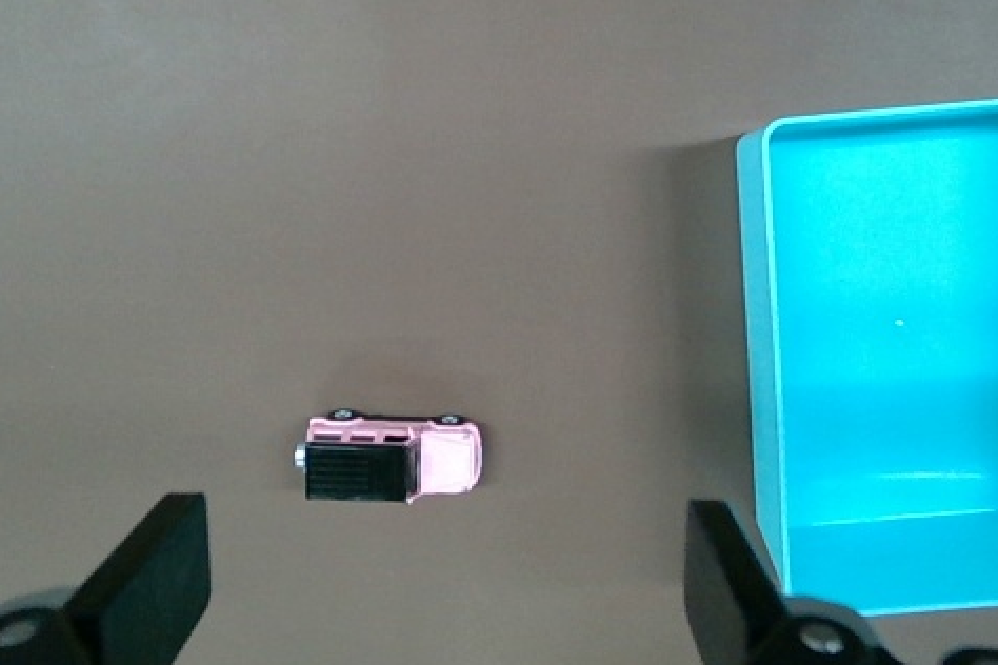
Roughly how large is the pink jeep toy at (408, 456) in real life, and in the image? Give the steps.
Real size ~ 12.9 cm
Endpoints: (295, 453), (480, 458)
Size in the image = sqrt((480 - 295)**2 + (458 - 453)**2) = 185 px
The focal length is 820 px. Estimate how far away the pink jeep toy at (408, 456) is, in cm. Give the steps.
Depth = focal length * real size / size in the image = 820 * 12.9 / 185 = 57.2 cm
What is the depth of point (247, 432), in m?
0.612
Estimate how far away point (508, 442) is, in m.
0.610
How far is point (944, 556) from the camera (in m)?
0.563
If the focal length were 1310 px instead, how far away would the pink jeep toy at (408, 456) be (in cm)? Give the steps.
Depth = focal length * real size / size in the image = 1310 * 12.9 / 185 = 91.3 cm
